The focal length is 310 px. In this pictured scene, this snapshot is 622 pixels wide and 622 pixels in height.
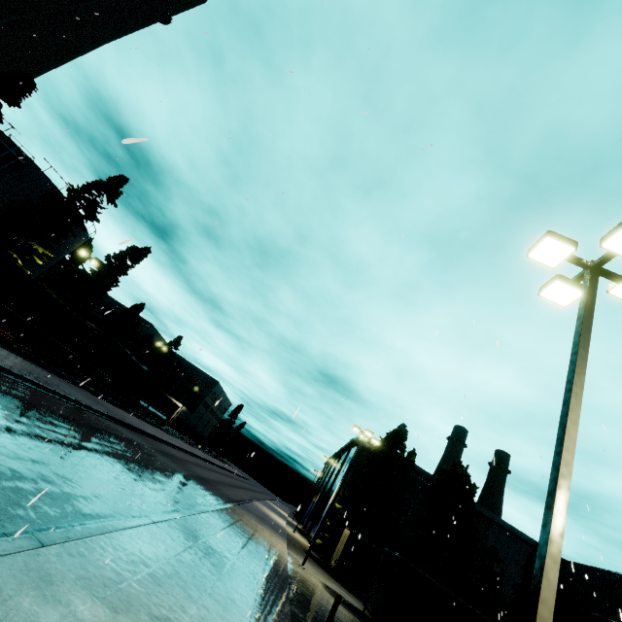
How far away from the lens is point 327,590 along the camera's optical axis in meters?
19.3

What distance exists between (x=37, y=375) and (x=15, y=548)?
1931 cm

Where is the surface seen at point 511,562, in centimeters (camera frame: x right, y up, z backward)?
(2644, -3310, -4097)

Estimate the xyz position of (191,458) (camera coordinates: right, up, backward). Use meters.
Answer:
(-16.05, -19.85, -41.94)

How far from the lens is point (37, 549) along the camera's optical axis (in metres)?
4.99

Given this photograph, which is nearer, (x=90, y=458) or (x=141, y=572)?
(x=141, y=572)

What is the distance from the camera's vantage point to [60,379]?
24625 mm

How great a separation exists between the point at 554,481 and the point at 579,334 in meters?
2.81

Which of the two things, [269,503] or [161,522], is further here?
[269,503]

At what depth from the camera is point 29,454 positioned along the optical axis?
29.1 feet

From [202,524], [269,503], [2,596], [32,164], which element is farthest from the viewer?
[269,503]

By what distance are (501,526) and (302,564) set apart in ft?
119

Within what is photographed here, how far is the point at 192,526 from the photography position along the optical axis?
39.2 feet

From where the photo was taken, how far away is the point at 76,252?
57.3 meters

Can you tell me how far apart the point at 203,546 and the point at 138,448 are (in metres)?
13.8

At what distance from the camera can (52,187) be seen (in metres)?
33.2

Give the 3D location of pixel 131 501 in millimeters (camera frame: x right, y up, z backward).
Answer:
(-6324, -6701, -10969)

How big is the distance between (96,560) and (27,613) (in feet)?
7.30

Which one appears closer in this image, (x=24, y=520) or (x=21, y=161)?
(x=24, y=520)

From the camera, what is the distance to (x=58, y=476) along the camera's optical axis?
880 centimetres

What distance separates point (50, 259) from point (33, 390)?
28.8 meters

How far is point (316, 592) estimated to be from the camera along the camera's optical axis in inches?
663

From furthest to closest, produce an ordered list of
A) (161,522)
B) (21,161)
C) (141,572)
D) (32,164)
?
(32,164)
(21,161)
(161,522)
(141,572)
